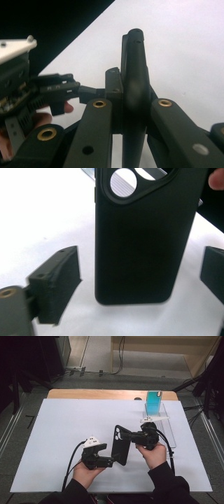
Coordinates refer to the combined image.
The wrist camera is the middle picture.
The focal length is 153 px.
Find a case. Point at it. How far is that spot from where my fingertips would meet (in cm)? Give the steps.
Where the fingertips would meet: pixel (138, 254), depth ≈ 11.2 cm
Case: pixel (141, 238), depth ≈ 11.8 cm
Ahead = object depth - fingertip depth = 11.8 - 11.2 = 0.6 cm
Right of the fingertips ≈ 0.3 cm
Down from the fingertips ≈ -1.3 cm
Total distance = √(ahead² + right² + down²) = √(0.6² + 0.3² + (-1.3)²) = 1.5 cm
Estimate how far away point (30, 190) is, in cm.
24.2
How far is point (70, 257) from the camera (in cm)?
8.1
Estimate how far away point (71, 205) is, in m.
0.26
